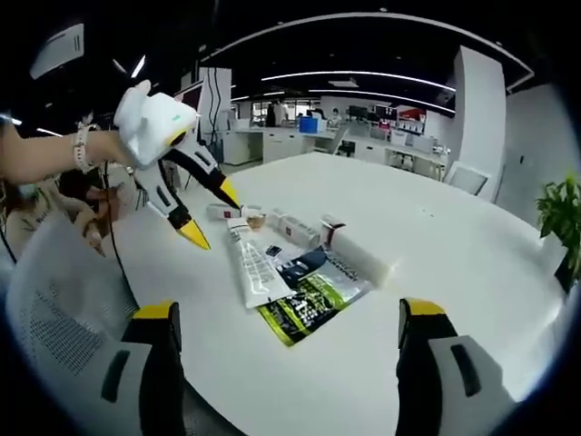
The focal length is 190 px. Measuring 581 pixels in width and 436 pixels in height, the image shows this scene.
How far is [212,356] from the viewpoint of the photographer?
0.492ft

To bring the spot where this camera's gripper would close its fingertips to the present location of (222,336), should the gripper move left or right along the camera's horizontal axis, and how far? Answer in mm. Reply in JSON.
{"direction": "left", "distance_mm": 85}

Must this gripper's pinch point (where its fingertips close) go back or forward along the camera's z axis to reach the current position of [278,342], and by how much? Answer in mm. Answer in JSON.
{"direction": "forward", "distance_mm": 45}

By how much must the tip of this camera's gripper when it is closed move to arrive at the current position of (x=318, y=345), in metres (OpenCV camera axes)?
(0.020, 0.081, 0.042)

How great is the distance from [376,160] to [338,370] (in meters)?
2.367

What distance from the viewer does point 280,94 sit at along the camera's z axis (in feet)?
15.685

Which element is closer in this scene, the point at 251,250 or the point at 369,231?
the point at 251,250

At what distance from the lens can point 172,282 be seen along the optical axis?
235mm

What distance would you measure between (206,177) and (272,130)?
3084 millimetres

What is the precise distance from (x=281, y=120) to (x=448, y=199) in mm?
4229

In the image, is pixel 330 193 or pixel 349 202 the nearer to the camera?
pixel 349 202

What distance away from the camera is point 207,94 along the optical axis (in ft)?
10.803

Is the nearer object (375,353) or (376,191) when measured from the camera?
(375,353)

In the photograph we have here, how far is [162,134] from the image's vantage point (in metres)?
0.128

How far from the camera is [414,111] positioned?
3960mm

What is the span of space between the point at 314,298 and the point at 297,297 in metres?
0.022

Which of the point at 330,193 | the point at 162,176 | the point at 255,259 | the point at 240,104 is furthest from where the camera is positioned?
the point at 240,104

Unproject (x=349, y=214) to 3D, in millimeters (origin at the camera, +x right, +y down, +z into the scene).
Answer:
(140, -6, 432)

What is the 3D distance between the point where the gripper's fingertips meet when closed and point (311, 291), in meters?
0.117

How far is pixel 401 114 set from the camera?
4209 mm

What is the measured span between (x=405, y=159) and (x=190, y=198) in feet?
15.708

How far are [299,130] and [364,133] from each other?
1.752m

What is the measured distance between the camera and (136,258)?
268mm

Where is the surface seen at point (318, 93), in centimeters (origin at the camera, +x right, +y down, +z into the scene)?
(87.5, -374.1, 483.8)

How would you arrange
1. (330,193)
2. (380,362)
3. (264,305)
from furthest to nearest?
(330,193), (264,305), (380,362)

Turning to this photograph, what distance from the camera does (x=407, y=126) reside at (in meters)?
4.138

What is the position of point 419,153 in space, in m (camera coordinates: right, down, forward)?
(1.768, -0.872, 2.041)
